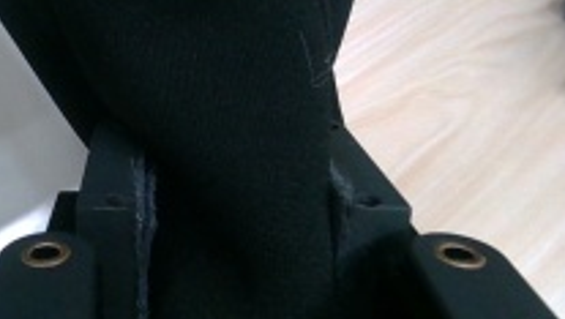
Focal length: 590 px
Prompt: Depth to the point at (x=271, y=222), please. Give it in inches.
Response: 3.3 in

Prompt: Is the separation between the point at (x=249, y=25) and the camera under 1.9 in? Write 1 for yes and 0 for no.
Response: 0

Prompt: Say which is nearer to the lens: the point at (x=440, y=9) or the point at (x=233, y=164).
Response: The point at (x=233, y=164)

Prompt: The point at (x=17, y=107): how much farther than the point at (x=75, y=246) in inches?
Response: 8.7 in

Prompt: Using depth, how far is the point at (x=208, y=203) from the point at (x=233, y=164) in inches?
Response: 0.3 in

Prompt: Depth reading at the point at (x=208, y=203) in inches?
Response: 3.4 in

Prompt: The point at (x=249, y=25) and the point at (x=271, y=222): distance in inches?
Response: 1.1 in

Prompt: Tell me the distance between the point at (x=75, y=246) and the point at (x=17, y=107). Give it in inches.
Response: 9.9 in

